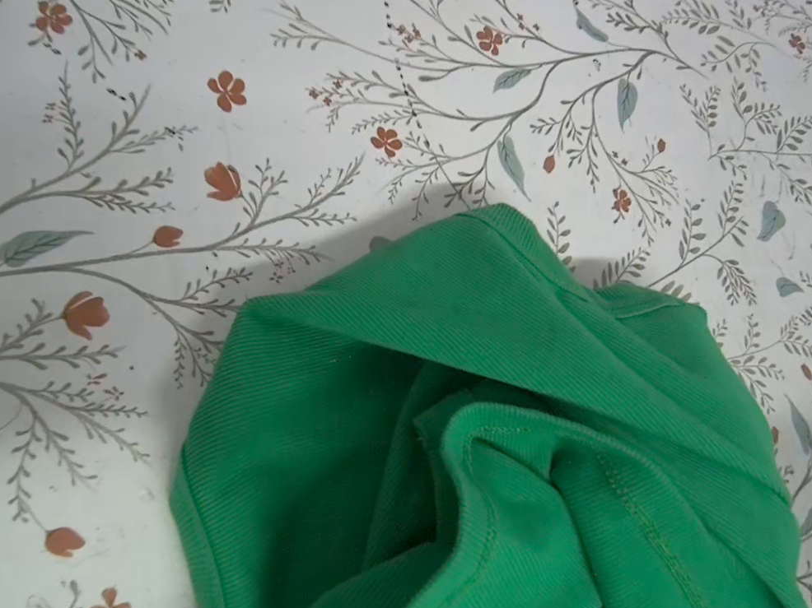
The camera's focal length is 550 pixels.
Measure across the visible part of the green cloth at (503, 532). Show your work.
Actual size ≈ 23.4 cm
Endpoints: (181, 533), (798, 532)
Size in the image = √((798 - 181)² + (533 - 532)²) = 617 px
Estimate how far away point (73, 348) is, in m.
0.197
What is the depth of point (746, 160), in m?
0.337
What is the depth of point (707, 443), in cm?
20.0
